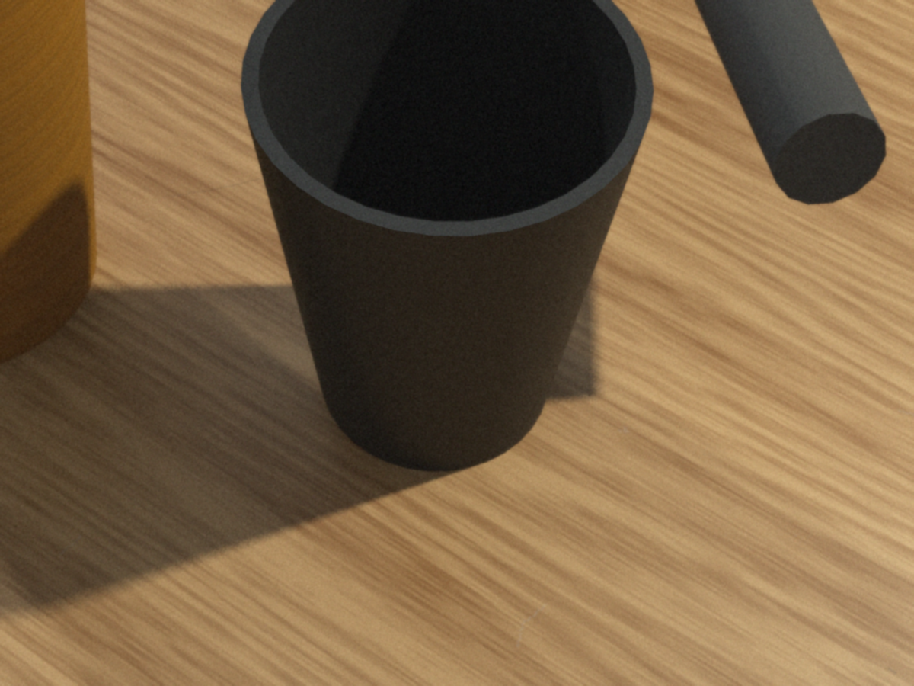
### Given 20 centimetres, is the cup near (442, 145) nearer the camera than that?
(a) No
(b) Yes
a

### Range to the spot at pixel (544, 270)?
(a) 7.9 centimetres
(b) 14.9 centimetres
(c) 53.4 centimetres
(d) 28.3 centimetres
d

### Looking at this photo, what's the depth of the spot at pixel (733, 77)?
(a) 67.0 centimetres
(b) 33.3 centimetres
b

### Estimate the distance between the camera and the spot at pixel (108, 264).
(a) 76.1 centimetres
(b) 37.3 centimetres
b

